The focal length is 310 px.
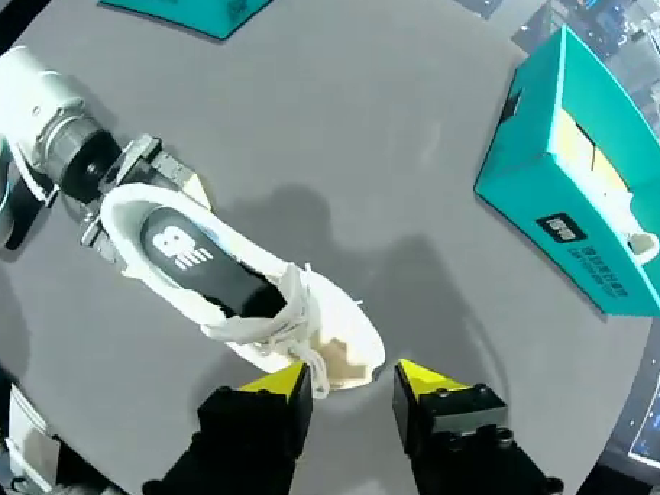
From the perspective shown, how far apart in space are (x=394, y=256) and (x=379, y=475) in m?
0.280

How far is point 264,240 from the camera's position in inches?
12.67

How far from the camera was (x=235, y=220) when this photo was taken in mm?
321

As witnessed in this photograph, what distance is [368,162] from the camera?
0.346m

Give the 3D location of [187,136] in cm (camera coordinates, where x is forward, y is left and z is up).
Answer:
(32.2, 17.1, 13.1)

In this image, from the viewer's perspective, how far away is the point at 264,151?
332 mm

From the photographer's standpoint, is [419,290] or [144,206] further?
[419,290]

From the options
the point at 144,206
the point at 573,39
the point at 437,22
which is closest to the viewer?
the point at 144,206

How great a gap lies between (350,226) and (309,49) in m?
0.251

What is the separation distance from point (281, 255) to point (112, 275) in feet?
0.683

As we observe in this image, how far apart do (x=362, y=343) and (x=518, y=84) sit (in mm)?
445

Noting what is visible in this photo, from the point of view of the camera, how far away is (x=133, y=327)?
0.291 metres

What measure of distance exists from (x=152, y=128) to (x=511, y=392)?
59.1 cm

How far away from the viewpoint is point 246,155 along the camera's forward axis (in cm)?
32.9

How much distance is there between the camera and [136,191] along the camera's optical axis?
8.33 inches

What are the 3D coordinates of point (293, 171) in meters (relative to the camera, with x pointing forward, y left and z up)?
(0.333, 0.042, 0.084)

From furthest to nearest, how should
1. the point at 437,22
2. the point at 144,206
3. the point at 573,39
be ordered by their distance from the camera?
the point at 437,22, the point at 573,39, the point at 144,206

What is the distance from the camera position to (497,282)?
351 mm

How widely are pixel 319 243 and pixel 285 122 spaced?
0.149m

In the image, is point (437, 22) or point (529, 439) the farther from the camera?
point (437, 22)

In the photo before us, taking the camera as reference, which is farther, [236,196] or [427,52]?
[427,52]

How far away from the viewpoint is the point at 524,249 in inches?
14.26

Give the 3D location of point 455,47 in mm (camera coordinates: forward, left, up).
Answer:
(389, -195, 326)
